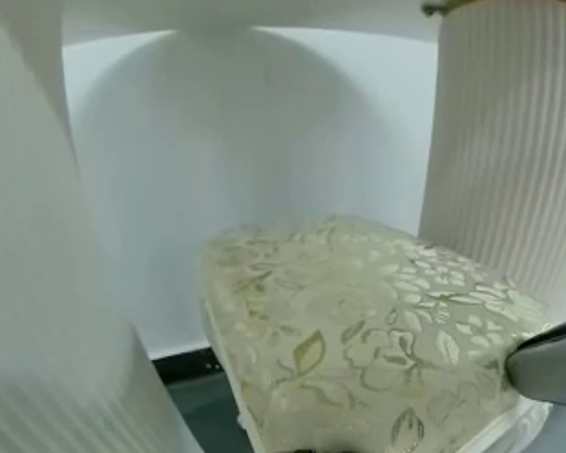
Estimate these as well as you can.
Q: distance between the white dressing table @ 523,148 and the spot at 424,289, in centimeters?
around 22 centimeters
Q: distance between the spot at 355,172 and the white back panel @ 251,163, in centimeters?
around 21 centimeters
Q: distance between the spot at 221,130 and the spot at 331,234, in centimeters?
around 36 centimeters
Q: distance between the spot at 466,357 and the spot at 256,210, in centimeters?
around 48 centimeters
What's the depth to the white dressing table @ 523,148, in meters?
around 0.24 meters
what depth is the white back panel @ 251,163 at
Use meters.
around 0.54 meters
